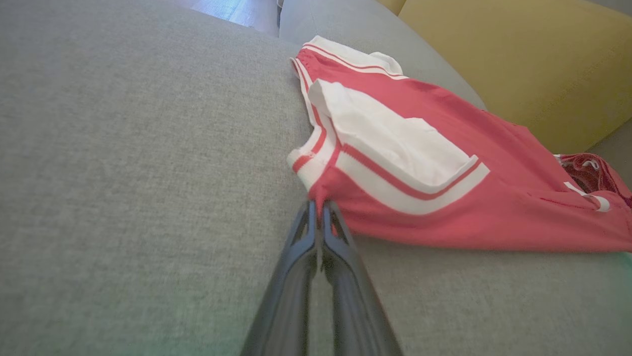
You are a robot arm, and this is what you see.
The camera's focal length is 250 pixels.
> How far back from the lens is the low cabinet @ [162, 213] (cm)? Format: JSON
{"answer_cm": null}
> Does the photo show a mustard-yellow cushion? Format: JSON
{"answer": true}
